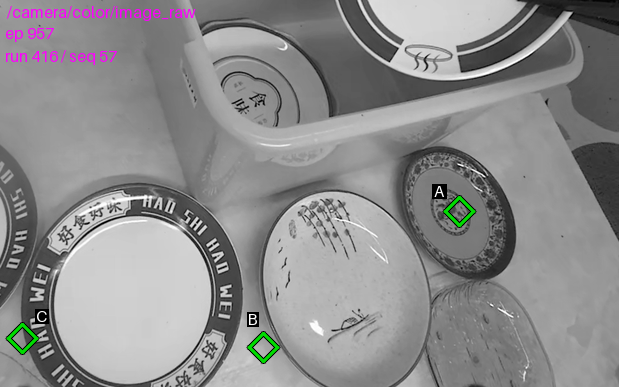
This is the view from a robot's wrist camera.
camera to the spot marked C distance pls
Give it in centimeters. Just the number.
32.1

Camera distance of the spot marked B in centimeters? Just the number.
40.0

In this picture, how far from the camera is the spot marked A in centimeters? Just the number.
54.7

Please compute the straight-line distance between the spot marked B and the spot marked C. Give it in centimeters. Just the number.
20.2

